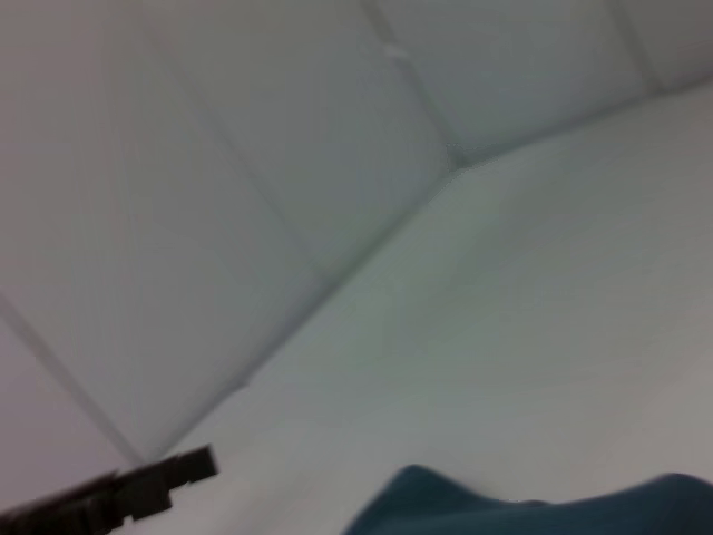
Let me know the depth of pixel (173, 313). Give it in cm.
about 89.7 cm
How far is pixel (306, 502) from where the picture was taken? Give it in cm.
about 55.7 cm
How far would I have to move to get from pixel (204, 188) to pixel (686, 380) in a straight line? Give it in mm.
about 691 mm
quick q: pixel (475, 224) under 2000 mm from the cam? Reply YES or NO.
YES
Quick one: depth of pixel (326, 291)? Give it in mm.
about 1050 mm
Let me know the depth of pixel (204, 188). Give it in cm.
about 94.1 cm
